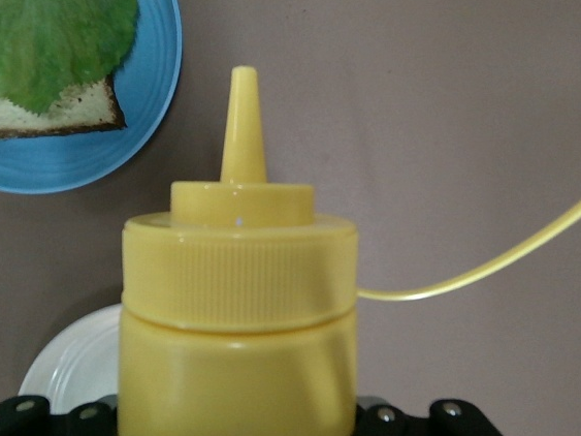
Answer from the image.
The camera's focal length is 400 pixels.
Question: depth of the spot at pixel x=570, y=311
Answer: Approximately 13 in.

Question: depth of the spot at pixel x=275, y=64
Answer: Approximately 11 in.

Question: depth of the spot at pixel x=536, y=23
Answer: Approximately 12 in.

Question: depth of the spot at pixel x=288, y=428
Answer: Approximately 3 in.

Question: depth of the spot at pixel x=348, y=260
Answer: Approximately 4 in.

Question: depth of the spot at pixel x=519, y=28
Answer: Approximately 12 in.

